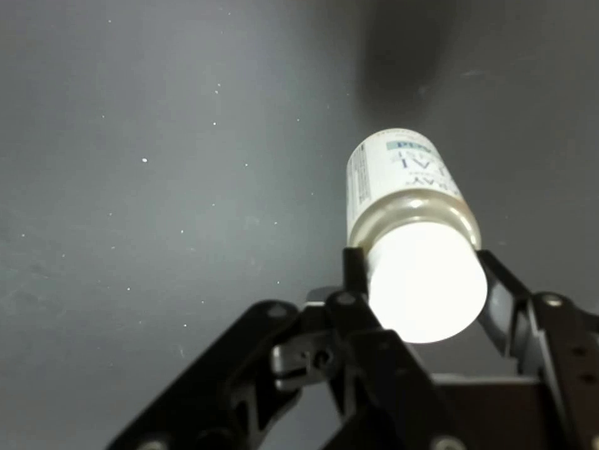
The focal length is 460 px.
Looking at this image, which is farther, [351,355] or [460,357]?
[460,357]

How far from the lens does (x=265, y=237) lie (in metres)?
0.36

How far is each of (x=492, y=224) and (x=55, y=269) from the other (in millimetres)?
345

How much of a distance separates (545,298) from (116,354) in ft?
1.27

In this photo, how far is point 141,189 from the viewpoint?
0.34m

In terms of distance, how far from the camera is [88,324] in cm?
40.0

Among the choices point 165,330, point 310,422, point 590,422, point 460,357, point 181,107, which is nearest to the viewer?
point 590,422

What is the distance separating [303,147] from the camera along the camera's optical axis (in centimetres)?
32.2

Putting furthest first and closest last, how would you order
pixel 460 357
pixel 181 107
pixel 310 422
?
pixel 310 422 → pixel 460 357 → pixel 181 107

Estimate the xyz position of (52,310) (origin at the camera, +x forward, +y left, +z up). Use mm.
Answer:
(390, 200, -69)

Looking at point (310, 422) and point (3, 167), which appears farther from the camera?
point (310, 422)

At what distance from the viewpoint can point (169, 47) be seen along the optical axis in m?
0.29

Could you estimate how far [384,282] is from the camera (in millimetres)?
149

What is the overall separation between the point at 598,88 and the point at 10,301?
1.542 ft

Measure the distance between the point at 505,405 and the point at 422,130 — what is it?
0.843ft

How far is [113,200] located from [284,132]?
0.435 ft

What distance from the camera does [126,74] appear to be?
29.5 centimetres

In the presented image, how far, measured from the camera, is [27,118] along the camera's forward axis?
1.011 feet

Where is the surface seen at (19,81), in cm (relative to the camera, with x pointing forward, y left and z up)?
(29.6, 17.0, 8.7)

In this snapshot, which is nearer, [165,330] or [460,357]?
[165,330]

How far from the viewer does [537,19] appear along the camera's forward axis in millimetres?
280

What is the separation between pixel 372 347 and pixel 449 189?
3.72 inches

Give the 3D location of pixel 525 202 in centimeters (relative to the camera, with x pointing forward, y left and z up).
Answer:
(35.1, -17.9, 1.8)
